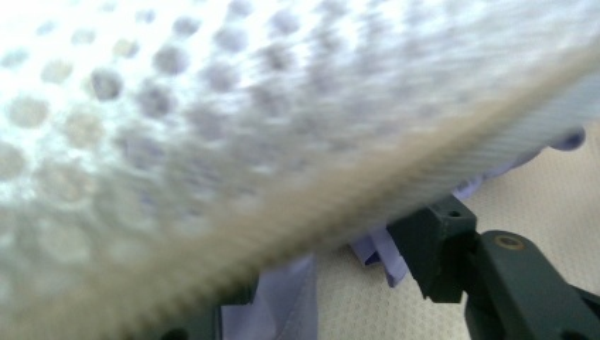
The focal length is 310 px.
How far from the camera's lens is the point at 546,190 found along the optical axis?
0.534ft

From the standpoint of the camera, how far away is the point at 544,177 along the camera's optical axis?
0.168 metres

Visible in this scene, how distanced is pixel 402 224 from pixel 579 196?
14.6cm

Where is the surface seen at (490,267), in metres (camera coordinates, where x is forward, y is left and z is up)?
(0.062, -0.039, -0.020)

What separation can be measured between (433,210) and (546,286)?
0.083 feet

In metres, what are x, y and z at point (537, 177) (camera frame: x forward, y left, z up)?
(0.168, -0.132, -0.005)

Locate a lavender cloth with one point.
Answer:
[282, 298]

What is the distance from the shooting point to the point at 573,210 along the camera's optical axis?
6.16 inches

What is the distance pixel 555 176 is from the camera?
16.9 cm

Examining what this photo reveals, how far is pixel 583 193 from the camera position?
164 millimetres

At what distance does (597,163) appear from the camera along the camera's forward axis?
7.01 inches

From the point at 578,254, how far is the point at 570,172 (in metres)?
0.064

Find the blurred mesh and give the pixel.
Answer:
(212, 105)

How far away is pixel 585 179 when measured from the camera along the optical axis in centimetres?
17.0

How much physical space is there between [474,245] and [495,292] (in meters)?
0.015

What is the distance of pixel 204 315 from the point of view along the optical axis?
5.7 cm
